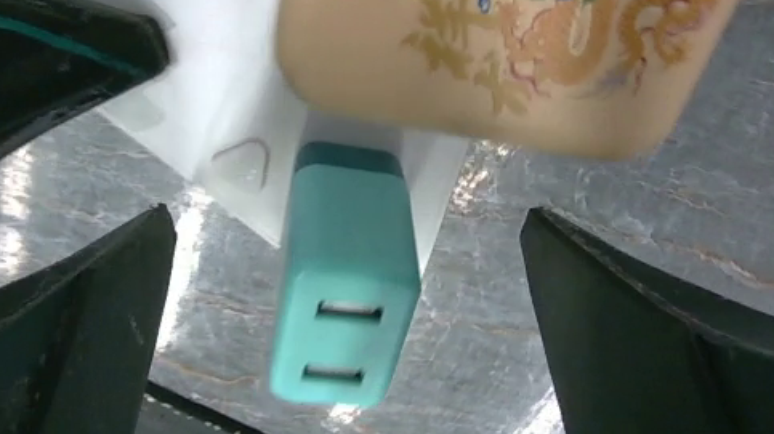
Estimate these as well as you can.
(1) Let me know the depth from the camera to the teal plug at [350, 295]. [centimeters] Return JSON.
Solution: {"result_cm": 12.0}
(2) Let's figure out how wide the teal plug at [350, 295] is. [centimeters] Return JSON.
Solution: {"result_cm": 2.5}
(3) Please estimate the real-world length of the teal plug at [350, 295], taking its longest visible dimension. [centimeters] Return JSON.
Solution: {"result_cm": 5.6}
